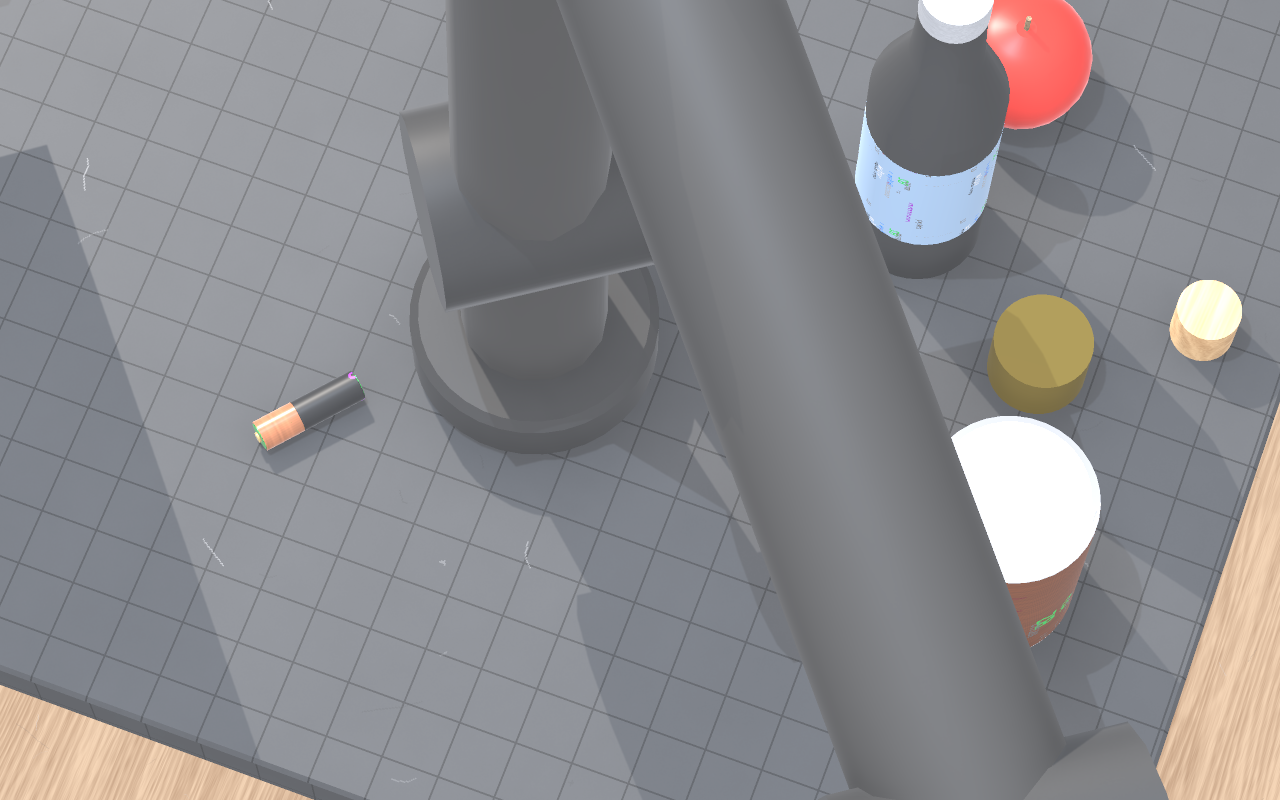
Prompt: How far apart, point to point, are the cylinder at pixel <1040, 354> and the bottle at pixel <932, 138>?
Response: 0.5 ft or so.

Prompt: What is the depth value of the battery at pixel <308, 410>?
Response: Around 6.0 ft.

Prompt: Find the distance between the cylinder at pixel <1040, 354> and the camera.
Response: Close to 6.0 ft.

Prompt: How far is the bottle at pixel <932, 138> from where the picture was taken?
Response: The bottle at pixel <932, 138> sits about 5.7 ft away.

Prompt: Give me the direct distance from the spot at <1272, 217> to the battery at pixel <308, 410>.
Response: Just about 1.5 ft.

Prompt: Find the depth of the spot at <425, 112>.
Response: It's about 5.5 ft away.

